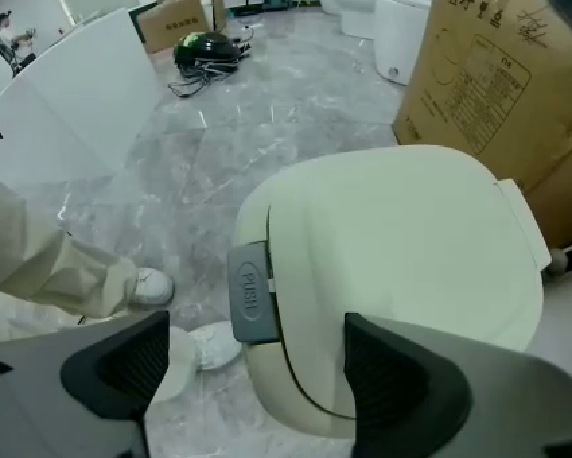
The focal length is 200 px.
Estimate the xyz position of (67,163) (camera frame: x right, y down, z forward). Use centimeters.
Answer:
(-99.9, -29.6, 59.1)

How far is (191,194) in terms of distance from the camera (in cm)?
63.4

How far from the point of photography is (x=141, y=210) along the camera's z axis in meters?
0.608

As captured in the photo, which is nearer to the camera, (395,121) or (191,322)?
(191,322)

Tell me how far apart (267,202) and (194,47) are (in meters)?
1.373

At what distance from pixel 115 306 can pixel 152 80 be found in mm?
1187

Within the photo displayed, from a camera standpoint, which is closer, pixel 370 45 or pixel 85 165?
pixel 85 165

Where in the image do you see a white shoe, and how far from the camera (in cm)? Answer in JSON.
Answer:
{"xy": [150, 287], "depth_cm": 44.6}

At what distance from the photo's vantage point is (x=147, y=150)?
2.428ft

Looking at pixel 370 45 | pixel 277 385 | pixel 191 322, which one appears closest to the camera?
pixel 277 385

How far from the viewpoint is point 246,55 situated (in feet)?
3.715

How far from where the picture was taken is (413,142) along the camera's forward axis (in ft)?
1.979

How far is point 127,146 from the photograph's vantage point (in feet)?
2.412

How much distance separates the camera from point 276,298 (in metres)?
0.125

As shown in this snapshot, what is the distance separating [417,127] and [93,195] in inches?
50.22

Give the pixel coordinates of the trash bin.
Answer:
[399,235]

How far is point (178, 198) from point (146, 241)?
183 mm

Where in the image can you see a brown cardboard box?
(534, 74)

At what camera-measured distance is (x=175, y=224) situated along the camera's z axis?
1.929 feet

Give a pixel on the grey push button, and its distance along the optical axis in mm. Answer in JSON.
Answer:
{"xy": [249, 292], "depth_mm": 121}

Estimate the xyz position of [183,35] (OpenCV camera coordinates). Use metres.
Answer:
(-0.964, -1.977, 1.386)
